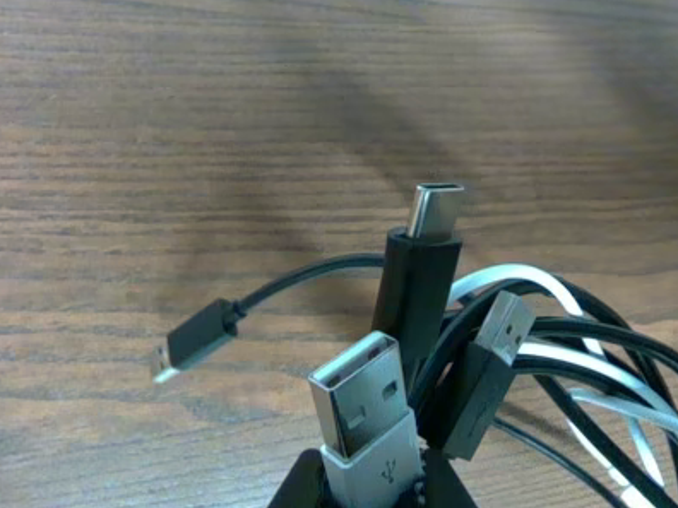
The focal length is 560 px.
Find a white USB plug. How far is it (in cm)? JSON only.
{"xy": [368, 448], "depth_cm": 7.6}
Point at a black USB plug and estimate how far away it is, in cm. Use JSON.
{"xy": [468, 395], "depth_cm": 10.4}
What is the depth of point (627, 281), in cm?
29.1
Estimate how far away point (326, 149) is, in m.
0.264
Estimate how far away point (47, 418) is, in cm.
21.9
